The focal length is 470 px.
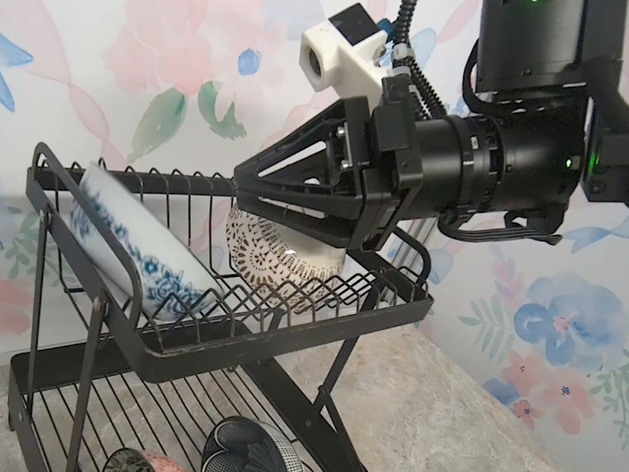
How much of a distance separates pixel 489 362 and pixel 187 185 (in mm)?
687

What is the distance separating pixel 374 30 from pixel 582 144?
14.2 centimetres

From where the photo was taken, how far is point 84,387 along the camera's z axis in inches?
10.27

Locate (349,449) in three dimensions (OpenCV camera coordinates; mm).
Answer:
(33, 201, 464)

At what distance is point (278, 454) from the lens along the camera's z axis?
370mm

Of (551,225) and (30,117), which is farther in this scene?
(30,117)

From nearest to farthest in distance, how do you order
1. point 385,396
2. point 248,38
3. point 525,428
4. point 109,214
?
point 109,214 → point 248,38 → point 385,396 → point 525,428

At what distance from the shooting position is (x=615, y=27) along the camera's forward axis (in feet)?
0.974

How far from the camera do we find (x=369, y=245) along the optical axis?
0.337m

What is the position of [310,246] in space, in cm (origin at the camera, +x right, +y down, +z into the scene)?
(-0.6, 0.9, 37.8)

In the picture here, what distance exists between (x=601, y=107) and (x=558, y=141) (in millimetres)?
25

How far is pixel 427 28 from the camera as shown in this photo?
0.738 metres

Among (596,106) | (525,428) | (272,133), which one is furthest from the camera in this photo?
(525,428)

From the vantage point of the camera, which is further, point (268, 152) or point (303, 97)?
point (303, 97)

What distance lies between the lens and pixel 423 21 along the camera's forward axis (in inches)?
28.49

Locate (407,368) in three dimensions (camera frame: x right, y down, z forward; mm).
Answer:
(144, 204, 782)

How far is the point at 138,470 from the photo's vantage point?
1.098 feet

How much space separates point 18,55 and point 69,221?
0.616ft

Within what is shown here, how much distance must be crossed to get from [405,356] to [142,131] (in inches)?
21.21

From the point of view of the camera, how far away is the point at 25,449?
13.80 inches

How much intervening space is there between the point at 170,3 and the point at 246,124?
16.2 centimetres

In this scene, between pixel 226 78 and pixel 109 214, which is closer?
pixel 109 214

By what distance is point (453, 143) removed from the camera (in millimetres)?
307
